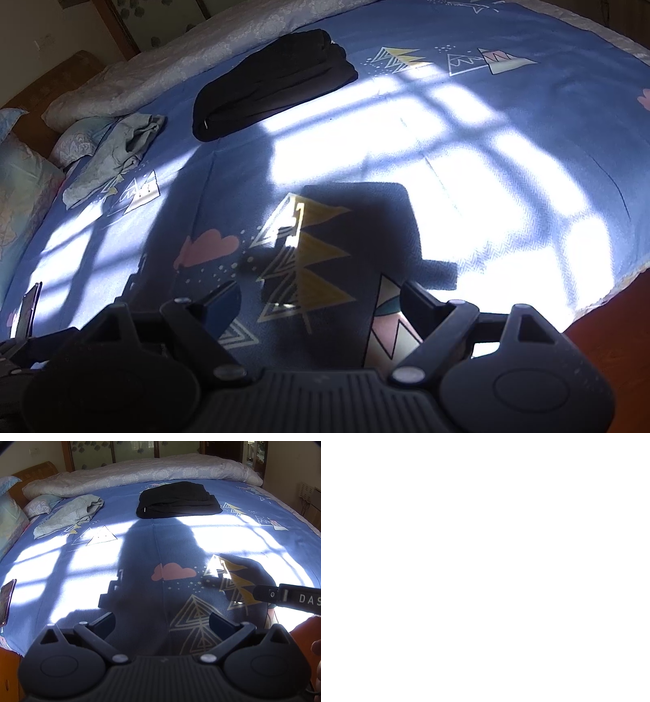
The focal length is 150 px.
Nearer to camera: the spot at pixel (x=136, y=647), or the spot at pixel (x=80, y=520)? The spot at pixel (x=136, y=647).
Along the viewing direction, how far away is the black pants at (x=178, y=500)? Approximately 426 millimetres.
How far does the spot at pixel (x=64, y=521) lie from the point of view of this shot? Approximately 431 millimetres.
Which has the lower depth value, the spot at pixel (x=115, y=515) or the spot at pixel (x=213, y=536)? The spot at pixel (x=213, y=536).
